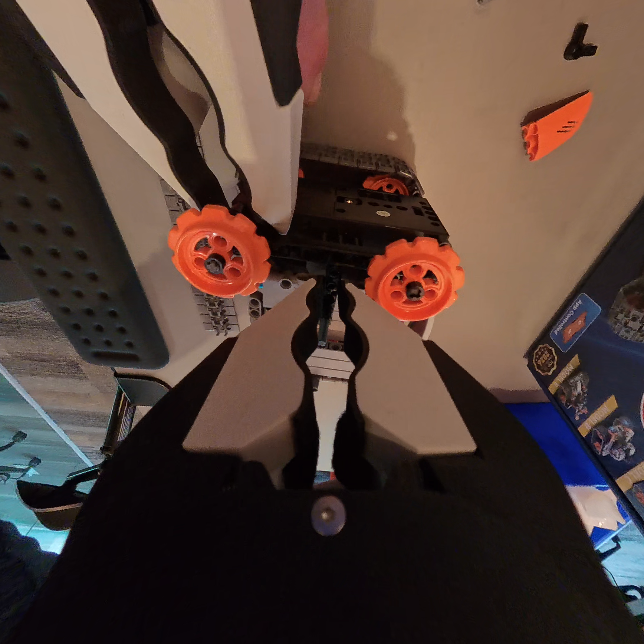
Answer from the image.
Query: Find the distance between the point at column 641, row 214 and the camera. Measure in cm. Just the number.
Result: 21.0
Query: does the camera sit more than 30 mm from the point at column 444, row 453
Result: Yep
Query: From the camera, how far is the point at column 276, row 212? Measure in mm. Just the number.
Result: 120
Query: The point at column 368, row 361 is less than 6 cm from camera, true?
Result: Nope
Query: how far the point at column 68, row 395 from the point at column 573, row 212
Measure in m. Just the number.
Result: 2.382
